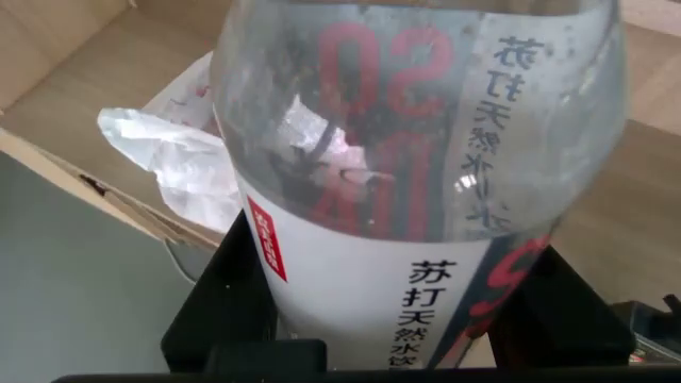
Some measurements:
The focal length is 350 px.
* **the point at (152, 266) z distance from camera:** 42.8 in
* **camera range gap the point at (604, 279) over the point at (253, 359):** 15.9 in
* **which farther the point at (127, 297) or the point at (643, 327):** the point at (127, 297)
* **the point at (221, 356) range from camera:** 2.4 in
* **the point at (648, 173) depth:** 20.6 in
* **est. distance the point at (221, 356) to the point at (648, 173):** 26.6 in
